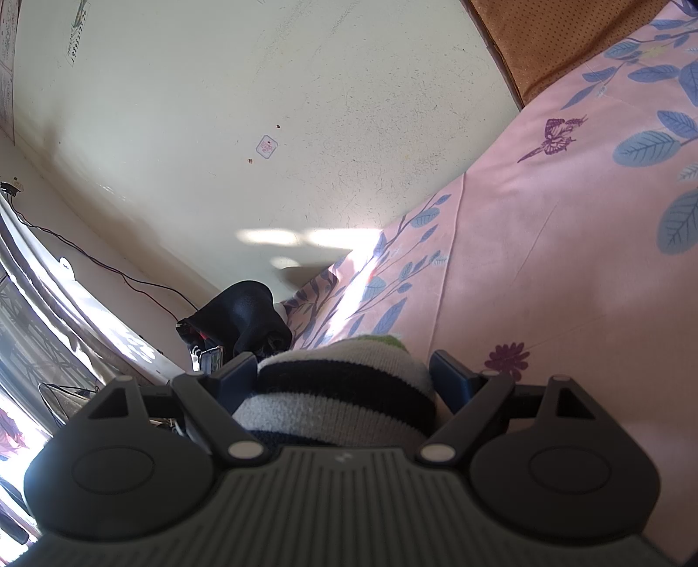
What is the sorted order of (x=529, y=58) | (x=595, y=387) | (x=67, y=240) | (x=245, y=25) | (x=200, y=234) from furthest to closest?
(x=67, y=240), (x=200, y=234), (x=245, y=25), (x=529, y=58), (x=595, y=387)

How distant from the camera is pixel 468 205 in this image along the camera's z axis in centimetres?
28.8

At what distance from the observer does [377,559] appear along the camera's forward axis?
1.29 inches

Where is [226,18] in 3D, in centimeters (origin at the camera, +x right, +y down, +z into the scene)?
(-14.7, -33.3, 29.1)

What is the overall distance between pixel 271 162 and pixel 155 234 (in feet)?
1.260

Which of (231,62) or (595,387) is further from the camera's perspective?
(231,62)

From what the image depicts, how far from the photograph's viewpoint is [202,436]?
0.062m

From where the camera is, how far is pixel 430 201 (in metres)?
0.384

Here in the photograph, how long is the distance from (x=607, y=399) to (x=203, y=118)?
52.5cm

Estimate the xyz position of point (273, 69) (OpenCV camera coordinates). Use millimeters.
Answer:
(-85, -263, 334)

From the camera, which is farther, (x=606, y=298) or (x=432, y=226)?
(x=432, y=226)

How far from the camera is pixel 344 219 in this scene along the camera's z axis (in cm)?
46.8

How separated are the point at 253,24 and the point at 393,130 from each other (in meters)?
0.223

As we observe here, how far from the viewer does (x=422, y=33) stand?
0.856 ft

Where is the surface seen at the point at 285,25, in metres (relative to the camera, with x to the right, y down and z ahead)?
(-0.066, -0.299, 0.289)

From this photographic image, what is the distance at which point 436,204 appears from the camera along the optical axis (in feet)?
1.200

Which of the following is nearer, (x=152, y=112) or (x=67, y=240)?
(x=152, y=112)

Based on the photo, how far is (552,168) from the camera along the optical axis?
186 mm

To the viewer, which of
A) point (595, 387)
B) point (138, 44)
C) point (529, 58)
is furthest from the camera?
point (138, 44)

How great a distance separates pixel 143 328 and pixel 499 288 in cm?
82.1

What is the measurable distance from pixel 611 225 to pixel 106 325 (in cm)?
106.2

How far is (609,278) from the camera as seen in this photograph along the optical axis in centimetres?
10.6

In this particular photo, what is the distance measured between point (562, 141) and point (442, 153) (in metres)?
0.178
